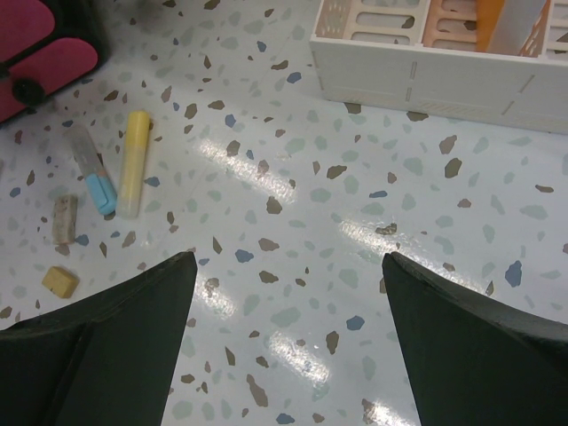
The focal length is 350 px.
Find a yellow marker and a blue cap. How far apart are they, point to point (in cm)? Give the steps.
Yellow marker: pixel (138, 119), depth: about 37.7 cm
Blue cap: pixel (103, 194), depth: about 37.0 cm
Offset across the image: about 9.0 cm
Depth offset = 37.7 - 37.0 = 0.7 cm
Distance = sqrt(offset across the image^2 + depth offset^2) = sqrt(9.0^2 + 0.7^2) = 9.0 cm
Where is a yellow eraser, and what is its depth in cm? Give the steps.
Location: (58, 280)
Opposite edges: (46, 273), (74, 290)
Size in the image = sqrt((74 - 46)^2 + (290 - 273)^2) = 33 px
True size: about 3.6 cm
Distance from the camera = focal length * true size / size in the image = 350 * 3.6 / 33 = 38.2 cm
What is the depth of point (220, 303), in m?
0.34
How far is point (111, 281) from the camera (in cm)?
36.6
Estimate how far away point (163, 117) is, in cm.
39.3
